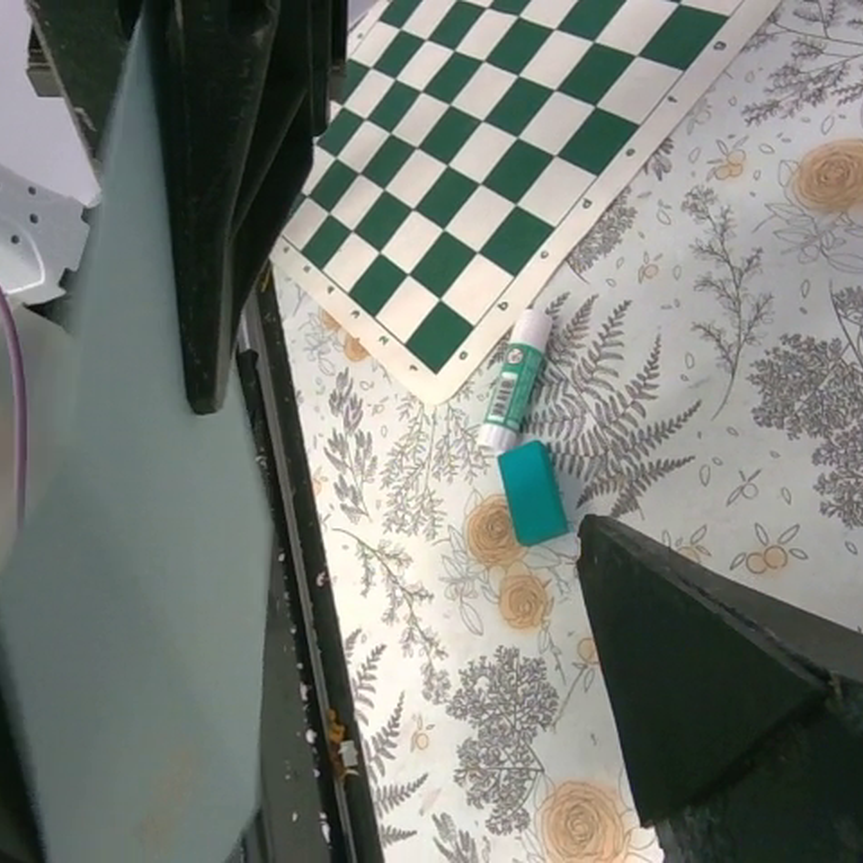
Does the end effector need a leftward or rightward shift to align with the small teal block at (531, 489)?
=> right
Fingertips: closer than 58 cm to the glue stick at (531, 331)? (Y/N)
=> Y.
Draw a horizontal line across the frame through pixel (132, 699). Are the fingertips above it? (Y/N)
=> Y.
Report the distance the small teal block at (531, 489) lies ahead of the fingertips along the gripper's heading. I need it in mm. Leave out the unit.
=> 154
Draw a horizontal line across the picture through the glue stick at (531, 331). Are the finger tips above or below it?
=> Below.
